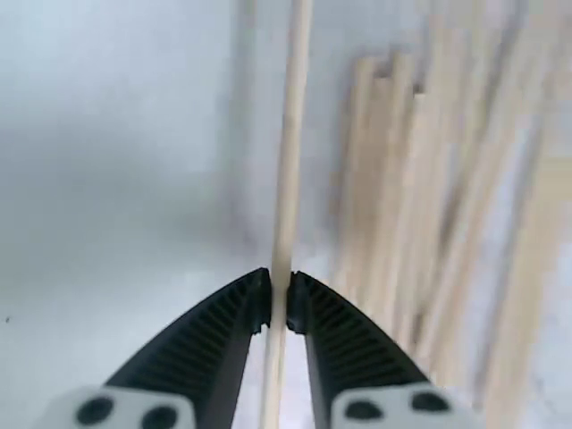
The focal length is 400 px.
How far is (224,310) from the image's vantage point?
0.359ft

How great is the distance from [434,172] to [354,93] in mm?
41

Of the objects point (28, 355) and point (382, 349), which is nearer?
point (382, 349)

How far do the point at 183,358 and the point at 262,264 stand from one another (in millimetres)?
55

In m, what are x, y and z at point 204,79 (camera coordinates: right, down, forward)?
(-0.028, -0.042, 0.127)

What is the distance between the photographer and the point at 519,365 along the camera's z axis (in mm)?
167

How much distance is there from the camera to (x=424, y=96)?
0.457 feet

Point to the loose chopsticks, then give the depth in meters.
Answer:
(421, 223), 0.150 meters

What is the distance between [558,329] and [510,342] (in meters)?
0.02

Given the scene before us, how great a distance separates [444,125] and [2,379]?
0.17 metres

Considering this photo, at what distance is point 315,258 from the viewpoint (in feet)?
0.48

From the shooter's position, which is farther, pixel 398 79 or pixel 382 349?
pixel 398 79

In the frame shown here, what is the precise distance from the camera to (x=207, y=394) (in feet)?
0.27

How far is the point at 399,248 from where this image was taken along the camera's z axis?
0.493 feet

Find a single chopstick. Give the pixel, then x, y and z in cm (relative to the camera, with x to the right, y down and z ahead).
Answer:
[291, 152], at (-0.1, -2.1, 13.6)

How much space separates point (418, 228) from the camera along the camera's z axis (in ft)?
0.49

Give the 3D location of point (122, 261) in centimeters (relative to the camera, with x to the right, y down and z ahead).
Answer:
(-5.7, 1.5, 13.4)

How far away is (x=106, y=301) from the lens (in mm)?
135
